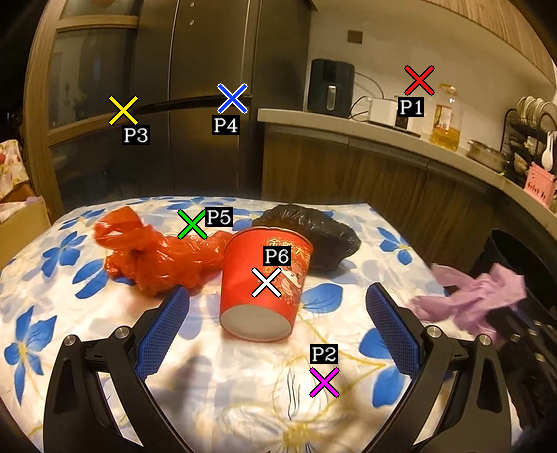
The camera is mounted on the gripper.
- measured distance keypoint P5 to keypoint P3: 1078 millimeters
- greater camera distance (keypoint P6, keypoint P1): Keypoint P1
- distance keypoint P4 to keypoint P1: 1032 millimeters
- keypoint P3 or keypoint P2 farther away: Keypoint P3
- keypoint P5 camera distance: 286 millimeters
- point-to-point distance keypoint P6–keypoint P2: 86 millimeters
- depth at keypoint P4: 612 millimeters
